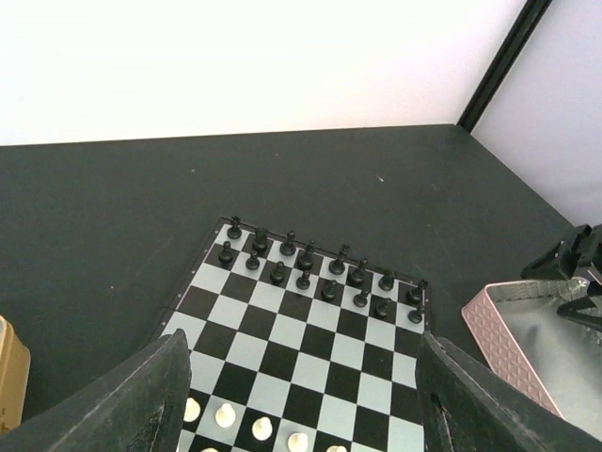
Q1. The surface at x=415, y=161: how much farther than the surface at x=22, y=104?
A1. ~19.9 cm

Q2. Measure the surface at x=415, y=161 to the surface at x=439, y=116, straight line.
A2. ~21.3 cm

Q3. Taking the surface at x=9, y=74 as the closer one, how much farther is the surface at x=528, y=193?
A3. ~23.5 cm

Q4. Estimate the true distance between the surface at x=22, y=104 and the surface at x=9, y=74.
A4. ~4.0 cm

